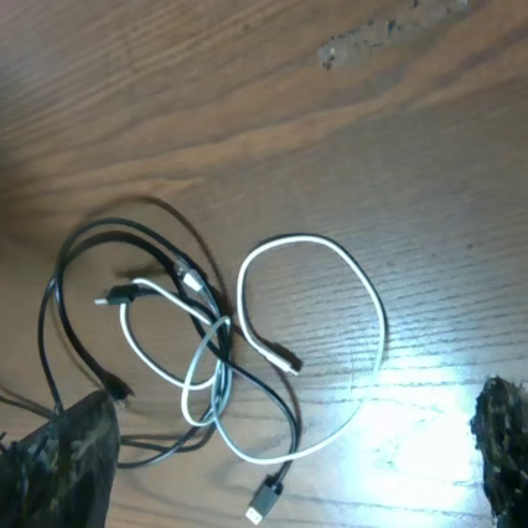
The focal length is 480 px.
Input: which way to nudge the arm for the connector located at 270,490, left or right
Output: Left, no doubt.
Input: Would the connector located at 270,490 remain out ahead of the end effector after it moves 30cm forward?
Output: Nope
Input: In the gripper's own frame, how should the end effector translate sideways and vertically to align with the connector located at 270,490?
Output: Move 1.2cm left and 22.9cm down.
